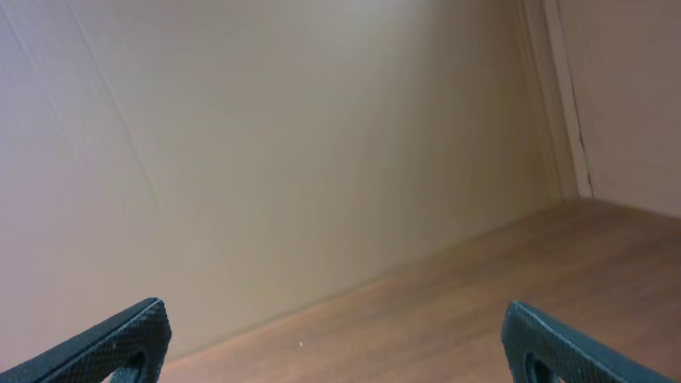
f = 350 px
camera depth of pixel (x=304, y=279) ... 64 cm
pixel (x=331, y=43) camera distance ... 57 cm
closer: pixel (x=397, y=317) or pixel (x=430, y=142) ... Pixel (x=397, y=317)
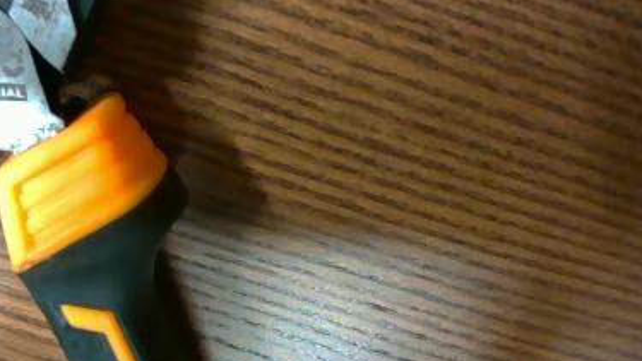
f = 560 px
camera depth of pixel (x=264, y=272) ... 9 cm
pixel (x=17, y=142) camera distance ... 6 cm
closer: pixel (x=449, y=218) or pixel (x=86, y=242) ... Pixel (x=86, y=242)
